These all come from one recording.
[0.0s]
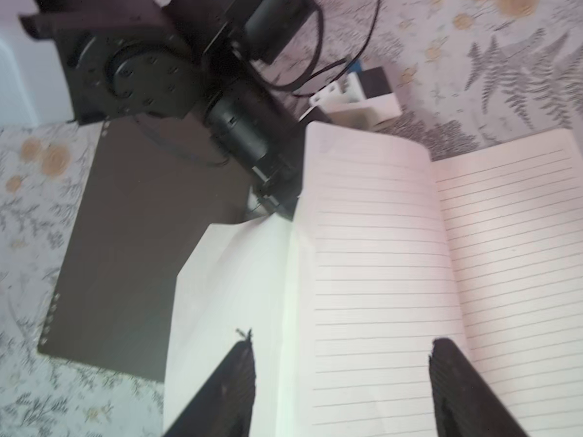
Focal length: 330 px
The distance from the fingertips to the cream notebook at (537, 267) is 246mm.
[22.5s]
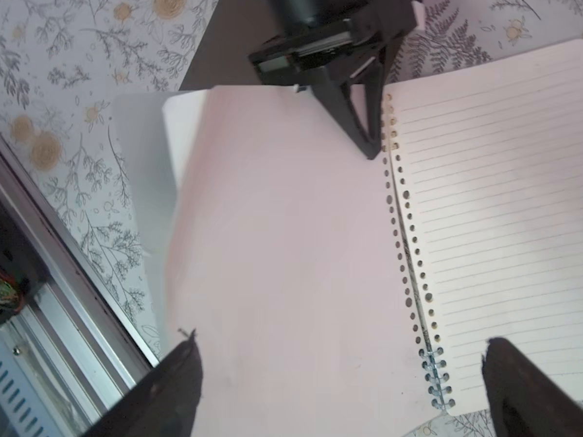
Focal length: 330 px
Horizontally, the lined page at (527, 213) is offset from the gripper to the right.
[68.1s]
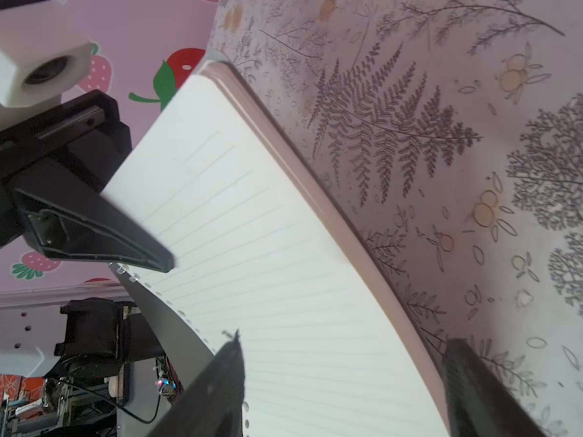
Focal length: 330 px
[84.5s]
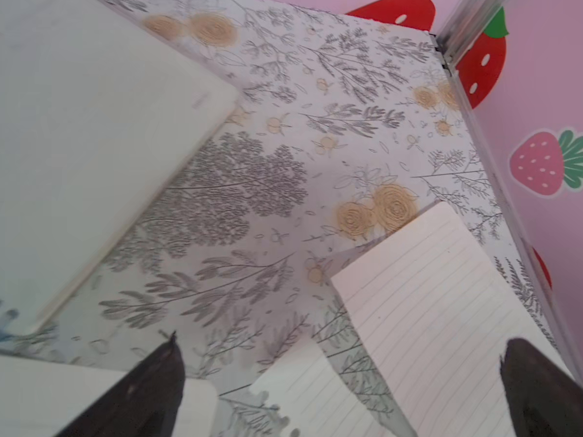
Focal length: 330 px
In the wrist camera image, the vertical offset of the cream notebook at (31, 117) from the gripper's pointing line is 28mm up.
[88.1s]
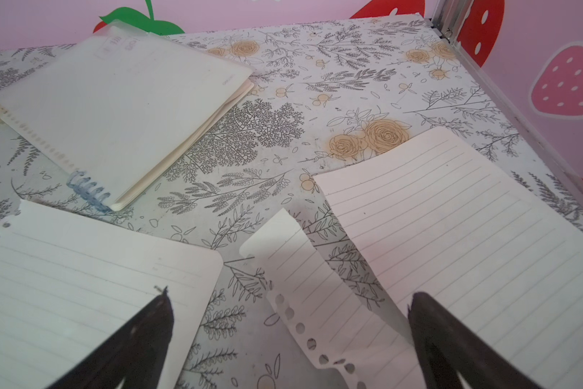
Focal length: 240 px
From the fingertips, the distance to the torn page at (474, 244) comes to 153mm.
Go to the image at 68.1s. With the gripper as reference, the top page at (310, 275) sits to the left.
